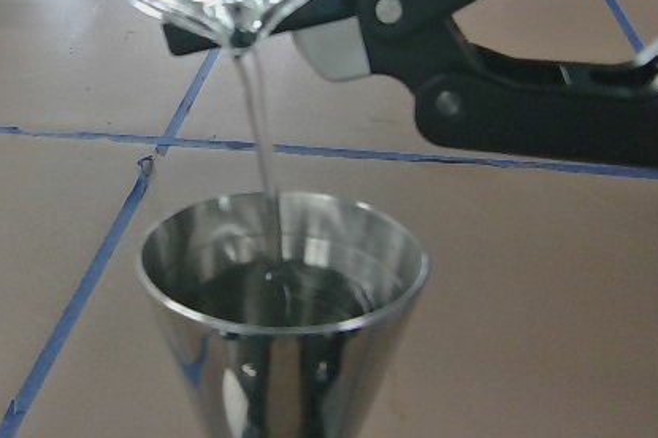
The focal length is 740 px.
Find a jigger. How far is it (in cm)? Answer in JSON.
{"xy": [244, 351], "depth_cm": 16.2}
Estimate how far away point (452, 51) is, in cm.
13.6
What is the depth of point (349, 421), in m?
0.179
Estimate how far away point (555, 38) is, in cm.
71.4
